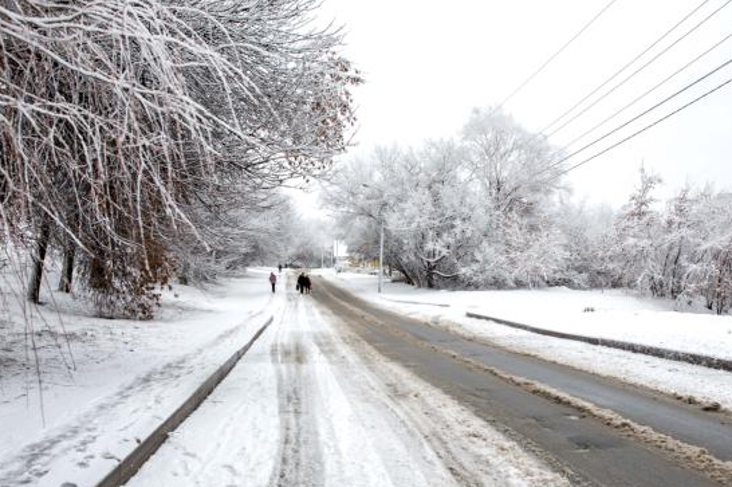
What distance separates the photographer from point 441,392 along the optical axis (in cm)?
618

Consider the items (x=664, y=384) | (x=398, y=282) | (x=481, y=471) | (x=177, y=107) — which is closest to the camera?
(x=177, y=107)

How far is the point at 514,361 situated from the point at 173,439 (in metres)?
6.23

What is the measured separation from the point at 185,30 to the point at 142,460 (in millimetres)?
4262

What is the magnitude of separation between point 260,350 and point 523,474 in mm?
7204

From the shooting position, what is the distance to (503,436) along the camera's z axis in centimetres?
440

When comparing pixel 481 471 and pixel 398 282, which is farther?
pixel 398 282

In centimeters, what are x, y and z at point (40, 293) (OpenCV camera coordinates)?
(-1030, 158, 1591)

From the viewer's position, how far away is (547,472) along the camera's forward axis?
3.57 m

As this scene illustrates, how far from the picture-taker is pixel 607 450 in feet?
13.5

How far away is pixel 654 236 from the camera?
3334 cm

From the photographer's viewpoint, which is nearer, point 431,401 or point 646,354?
point 431,401

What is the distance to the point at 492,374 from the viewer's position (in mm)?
7402

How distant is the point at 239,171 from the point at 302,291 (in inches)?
1076

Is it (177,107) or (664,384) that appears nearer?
(177,107)

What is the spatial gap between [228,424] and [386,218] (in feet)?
111

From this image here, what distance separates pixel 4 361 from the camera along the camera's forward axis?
6211 mm

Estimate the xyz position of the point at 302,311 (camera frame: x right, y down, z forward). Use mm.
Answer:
(-2685, 2892, 20954)

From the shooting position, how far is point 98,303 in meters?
11.5

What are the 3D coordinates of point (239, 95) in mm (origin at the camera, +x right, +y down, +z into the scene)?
(-1566, -1824, 6202)

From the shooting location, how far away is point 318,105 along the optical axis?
6780mm

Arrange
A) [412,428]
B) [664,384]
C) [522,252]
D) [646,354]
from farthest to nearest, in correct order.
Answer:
[522,252] → [646,354] → [664,384] → [412,428]

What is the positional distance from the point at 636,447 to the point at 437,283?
117ft
